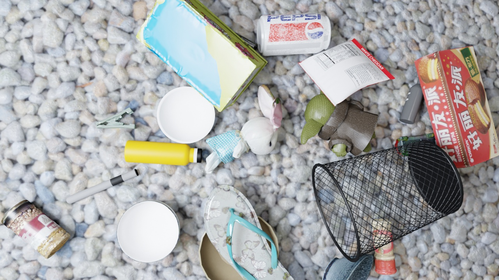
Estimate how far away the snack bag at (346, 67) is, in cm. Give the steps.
Opposite edges: (299, 63), (394, 78)
True size ~ 19.4 cm
Size in the image = sqrt((394 - 299)**2 + (78 - 63)**2) = 96 px
Focal length ~ 360 px
Distance = focal length * true size / size in the image = 360 * 19.4 / 96 = 72.7 cm
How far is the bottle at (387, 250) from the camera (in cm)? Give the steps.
Opposite edges: (381, 218), (386, 274)
True size ~ 11.5 cm
Size in the image = sqrt((386 - 381)**2 + (274 - 218)**2) = 56 px
Distance = focal length * true size / size in the image = 360 * 11.5 / 56 = 73.9 cm
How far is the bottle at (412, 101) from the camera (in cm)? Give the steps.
Opposite edges: (418, 79), (404, 123)
True size ~ 9.7 cm
Size in the image = sqrt((418 - 404)**2 + (123 - 79)**2) = 46 px
Distance = focal length * true size / size in the image = 360 * 9.7 / 46 = 75.9 cm
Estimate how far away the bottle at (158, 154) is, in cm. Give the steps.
Opposite edges: (124, 151), (201, 156)
True size ~ 15.2 cm
Size in the image = sqrt((201 - 124)**2 + (156 - 151)**2) = 77 px
Distance = focal length * true size / size in the image = 360 * 15.2 / 77 = 71.1 cm
